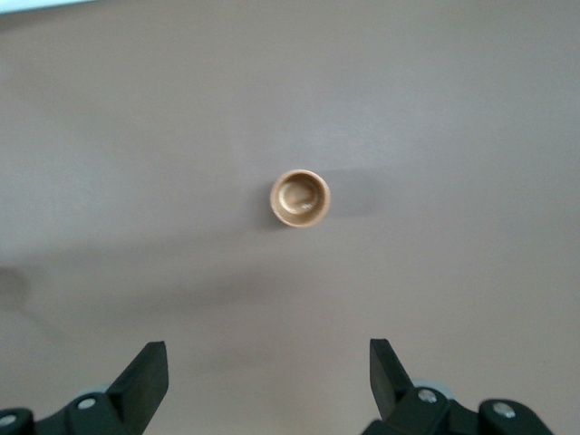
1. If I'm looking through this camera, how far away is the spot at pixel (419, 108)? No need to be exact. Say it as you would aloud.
fifty-nine centimetres
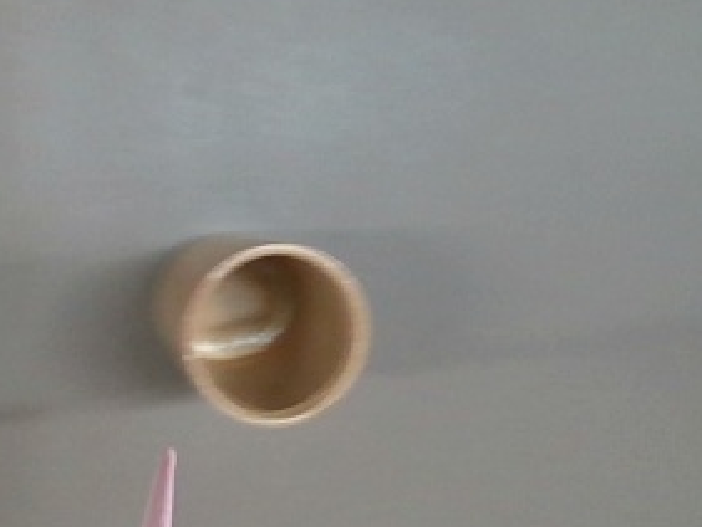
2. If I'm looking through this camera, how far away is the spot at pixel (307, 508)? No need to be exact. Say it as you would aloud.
fifty-six centimetres
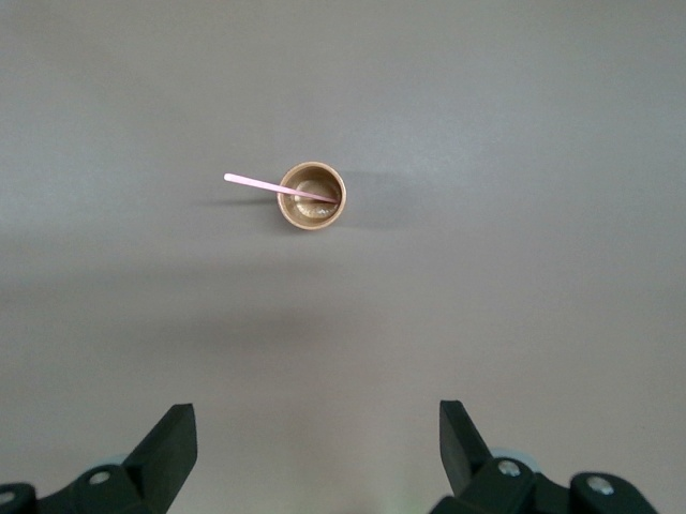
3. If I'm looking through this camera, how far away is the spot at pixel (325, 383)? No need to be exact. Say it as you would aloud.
sixty-six centimetres
